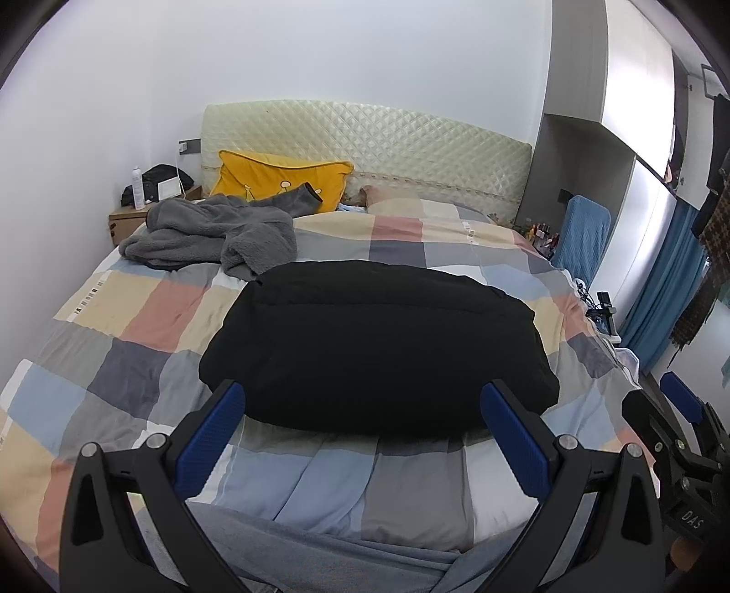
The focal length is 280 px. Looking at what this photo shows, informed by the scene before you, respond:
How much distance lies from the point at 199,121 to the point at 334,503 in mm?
1686

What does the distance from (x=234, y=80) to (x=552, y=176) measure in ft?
5.92

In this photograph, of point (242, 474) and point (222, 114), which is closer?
point (242, 474)

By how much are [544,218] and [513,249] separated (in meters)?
0.69

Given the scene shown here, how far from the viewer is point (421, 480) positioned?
33.5cm

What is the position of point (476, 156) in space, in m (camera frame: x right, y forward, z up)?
(0.575, 1.184, 0.715)

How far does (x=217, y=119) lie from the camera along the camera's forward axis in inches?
40.88

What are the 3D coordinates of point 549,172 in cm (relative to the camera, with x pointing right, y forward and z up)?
(106.8, 121.1, 72.8)

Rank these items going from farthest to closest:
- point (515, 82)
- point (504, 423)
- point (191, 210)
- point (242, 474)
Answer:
point (515, 82)
point (191, 210)
point (242, 474)
point (504, 423)

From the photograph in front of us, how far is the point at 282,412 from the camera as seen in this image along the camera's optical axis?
1.065 ft

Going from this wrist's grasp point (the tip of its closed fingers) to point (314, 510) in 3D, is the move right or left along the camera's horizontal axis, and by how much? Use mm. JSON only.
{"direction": "left", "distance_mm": 59}

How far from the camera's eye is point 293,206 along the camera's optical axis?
103.0 centimetres

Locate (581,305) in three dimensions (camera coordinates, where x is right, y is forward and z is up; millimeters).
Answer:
(747, 735, -18)

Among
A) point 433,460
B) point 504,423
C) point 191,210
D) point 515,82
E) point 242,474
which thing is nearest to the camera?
point 504,423

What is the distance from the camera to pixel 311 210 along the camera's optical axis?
1027mm

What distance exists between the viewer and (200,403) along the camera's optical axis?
1.204 ft

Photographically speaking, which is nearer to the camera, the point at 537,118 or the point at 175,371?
the point at 175,371

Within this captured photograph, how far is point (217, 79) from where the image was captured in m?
0.97

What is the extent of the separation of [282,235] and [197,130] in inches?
41.77

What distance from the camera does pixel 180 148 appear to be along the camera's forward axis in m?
1.17

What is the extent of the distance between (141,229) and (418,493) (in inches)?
45.34

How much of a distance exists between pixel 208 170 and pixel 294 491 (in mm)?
1430

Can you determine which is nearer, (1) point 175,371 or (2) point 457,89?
(1) point 175,371

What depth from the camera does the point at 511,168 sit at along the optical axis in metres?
1.21

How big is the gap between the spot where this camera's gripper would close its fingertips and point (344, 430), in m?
0.24

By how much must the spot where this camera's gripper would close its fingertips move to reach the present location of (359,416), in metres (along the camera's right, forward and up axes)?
(-0.001, 0.202, -0.111)

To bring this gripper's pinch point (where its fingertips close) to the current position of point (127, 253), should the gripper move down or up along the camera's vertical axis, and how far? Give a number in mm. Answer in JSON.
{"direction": "up", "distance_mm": 173}
